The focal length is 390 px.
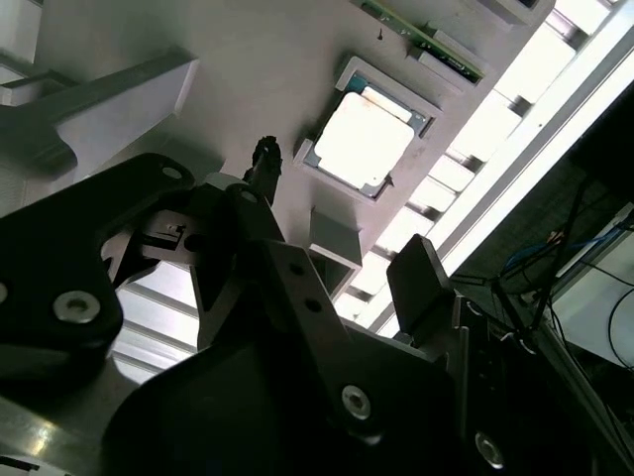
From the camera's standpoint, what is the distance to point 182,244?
0.366ft

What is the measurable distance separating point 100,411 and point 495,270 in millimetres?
1392

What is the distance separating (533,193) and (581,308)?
1.306 ft

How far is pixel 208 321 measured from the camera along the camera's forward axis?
4.36 inches

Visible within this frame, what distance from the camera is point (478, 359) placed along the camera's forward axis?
0.313 feet

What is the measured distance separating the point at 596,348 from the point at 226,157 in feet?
5.015

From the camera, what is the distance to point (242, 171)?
23.4 cm

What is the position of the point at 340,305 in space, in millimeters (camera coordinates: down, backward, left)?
(54, -297, -19)

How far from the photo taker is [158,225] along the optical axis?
0.103 metres

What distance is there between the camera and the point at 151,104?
0.554 feet

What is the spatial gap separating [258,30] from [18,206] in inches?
5.81

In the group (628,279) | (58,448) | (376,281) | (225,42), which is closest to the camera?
(58,448)

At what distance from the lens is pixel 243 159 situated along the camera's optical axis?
230 millimetres

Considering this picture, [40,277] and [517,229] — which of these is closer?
[40,277]

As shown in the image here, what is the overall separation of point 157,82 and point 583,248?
3.622 feet

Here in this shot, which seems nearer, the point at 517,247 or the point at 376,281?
the point at 376,281

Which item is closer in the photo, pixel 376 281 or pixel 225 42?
pixel 225 42

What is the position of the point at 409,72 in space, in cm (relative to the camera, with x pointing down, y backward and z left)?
(-8.4, -20.3, -4.9)

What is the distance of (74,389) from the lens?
61 mm

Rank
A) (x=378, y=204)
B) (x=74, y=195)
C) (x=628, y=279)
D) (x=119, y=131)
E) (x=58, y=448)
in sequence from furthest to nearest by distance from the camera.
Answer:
1. (x=628, y=279)
2. (x=378, y=204)
3. (x=119, y=131)
4. (x=74, y=195)
5. (x=58, y=448)

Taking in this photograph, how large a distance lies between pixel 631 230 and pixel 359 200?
3.808ft

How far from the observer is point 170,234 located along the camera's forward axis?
109 millimetres

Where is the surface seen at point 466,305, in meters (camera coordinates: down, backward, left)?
(0.023, -0.125, -0.048)
